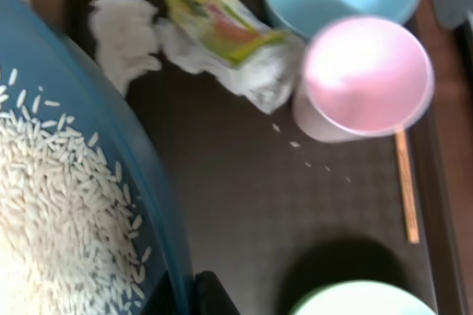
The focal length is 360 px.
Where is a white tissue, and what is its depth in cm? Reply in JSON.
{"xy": [120, 20], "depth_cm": 28.5}
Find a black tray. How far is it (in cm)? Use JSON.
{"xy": [297, 226], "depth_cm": 29.2}
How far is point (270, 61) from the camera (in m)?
0.26
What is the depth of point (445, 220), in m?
0.28
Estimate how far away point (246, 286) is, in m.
0.29
